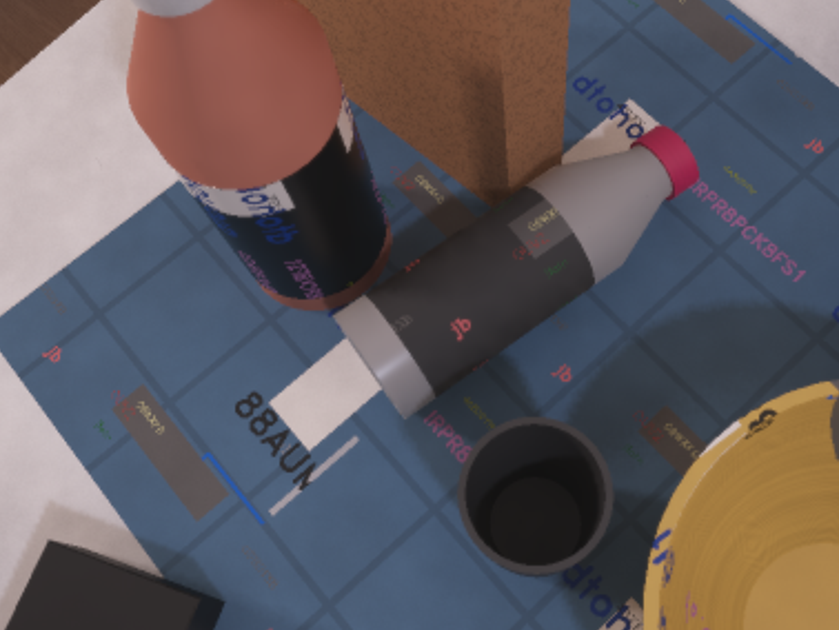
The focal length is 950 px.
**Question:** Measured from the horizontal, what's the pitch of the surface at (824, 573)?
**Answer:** 0 degrees

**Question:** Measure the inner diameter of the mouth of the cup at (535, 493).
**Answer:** 0.05m

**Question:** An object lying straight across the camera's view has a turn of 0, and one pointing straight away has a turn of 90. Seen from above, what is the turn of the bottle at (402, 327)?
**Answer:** 35 degrees

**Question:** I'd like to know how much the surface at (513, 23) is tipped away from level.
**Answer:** 90 degrees

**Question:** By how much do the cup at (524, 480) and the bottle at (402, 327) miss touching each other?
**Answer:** 0.04m

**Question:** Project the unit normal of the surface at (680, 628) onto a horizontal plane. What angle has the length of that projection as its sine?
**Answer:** 61 degrees

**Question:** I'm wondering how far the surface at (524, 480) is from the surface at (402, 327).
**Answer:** 0.08m

